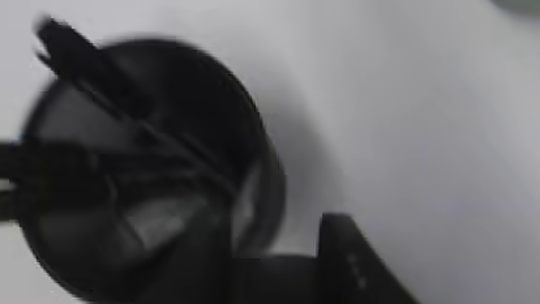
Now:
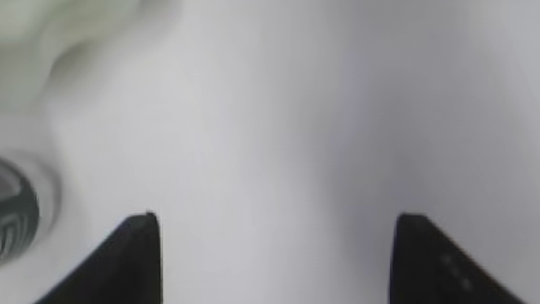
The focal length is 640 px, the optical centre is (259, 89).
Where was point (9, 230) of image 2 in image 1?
out of view
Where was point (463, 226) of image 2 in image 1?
out of view
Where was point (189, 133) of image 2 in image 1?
out of view
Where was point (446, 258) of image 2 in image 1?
on the gripper
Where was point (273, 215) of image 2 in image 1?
out of view
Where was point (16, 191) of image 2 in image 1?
out of view
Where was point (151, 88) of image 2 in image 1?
out of view
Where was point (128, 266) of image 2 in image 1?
on the gripper
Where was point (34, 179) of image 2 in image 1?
out of view
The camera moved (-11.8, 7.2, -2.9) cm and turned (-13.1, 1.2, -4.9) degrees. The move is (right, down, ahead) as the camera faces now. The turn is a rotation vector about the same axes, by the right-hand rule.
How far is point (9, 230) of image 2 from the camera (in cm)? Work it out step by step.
Same point in image 1: out of view, so can't triangulate
Depth by eye ≈ 28.4 cm
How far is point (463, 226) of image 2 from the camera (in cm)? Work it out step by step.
Same point in image 1: out of view, so can't triangulate
Depth by eye ≈ 32.4 cm
